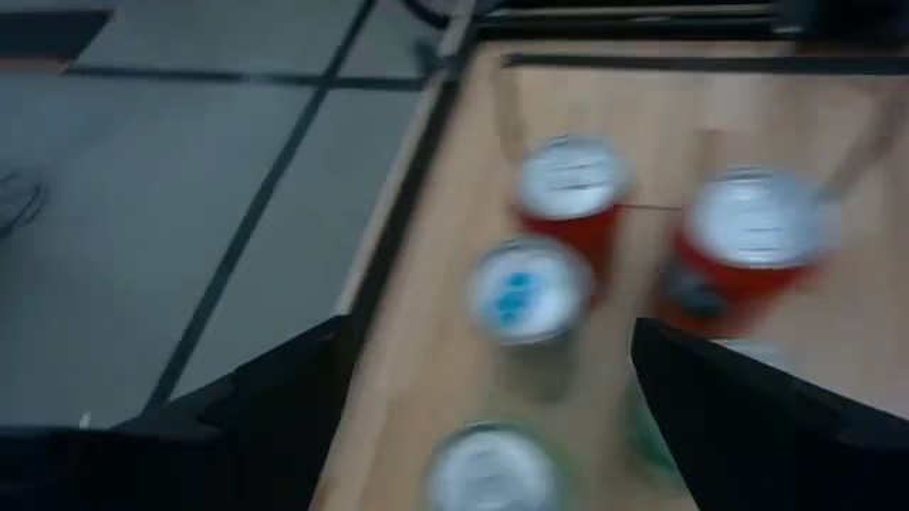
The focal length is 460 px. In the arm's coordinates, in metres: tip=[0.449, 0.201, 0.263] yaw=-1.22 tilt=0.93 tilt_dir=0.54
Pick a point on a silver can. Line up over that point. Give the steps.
Silver can: at (493, 470)
Spot straight below the gripper: (561, 463)
Gap right in the image ≈ -0.020 m
Gap up in the image ≈ -0.018 m
Image right, in the arm's axes = (cos(yaw), sin(yaw)) = (cos(-1.22), sin(-1.22)) = (0.344, -0.939)
Image up, in the arm's axes = (-sin(yaw), cos(yaw)) = (0.939, 0.344)
Move = gap right * image right + gap up * image up = -0.020 * (0.344, -0.939) + (-0.018) * (0.939, 0.344) = (-0.024, 0.013) m
Goal = tip + move = (0.449, 0.201) + (-0.024, 0.013) = (0.425, 0.214) m
Distance to move = sqrt((-0.024)^2 + 0.013^2) = 0.027 m
Already lined up (within 0.02 m)? 0.027 >= 0.02, so no
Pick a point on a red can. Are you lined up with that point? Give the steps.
Red can: at (575, 179)
Spot straight below the gripper: (561, 463)
Gap right in the image ≈ 0.028 m
Gap up in the image ≈ 0.109 m
Image right, in the arm's axes = (cos(yaw), sin(yaw)) = (cos(-1.22), sin(-1.22)) = (0.344, -0.939)
Image up, in the arm's axes = (-sin(yaw), cos(yaw)) = (0.939, 0.344)
Move = gap right * image right + gap up * image up = 0.028 * (0.344, -0.939) + 0.109 * (0.939, 0.344) = (0.112, 0.011) m
Goal = tip + move = (0.449, 0.201) + (0.112, 0.011) = (0.561, 0.212) m
Distance to move = sqrt(0.112^2 + 0.011^2) = 0.113 m
Lined up (within 0.02 m)? 0.113 >= 0.02, so no
